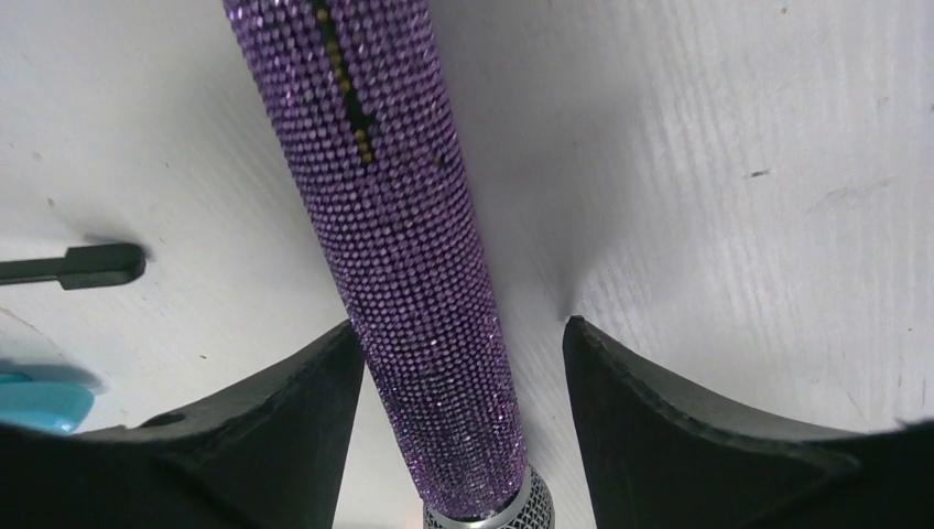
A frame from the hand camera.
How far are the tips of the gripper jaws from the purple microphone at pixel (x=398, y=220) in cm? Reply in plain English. Something like 5.2 centimeters.
